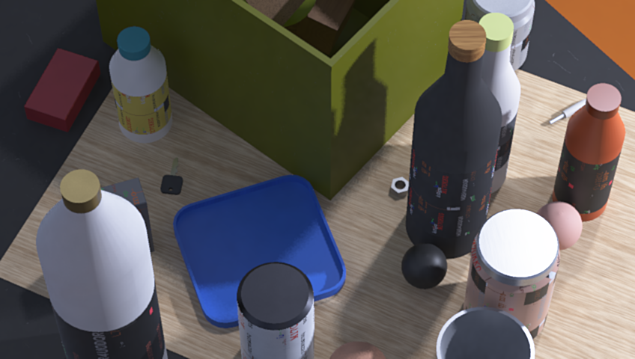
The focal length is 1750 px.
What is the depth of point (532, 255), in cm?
150.3
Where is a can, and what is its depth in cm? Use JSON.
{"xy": [275, 313], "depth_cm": 148.1}
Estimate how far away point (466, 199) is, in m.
1.561
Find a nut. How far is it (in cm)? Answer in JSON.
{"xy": [399, 191], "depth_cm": 167.9}
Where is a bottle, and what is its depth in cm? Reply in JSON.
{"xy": [454, 149], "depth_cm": 149.0}
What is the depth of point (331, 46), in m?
1.711
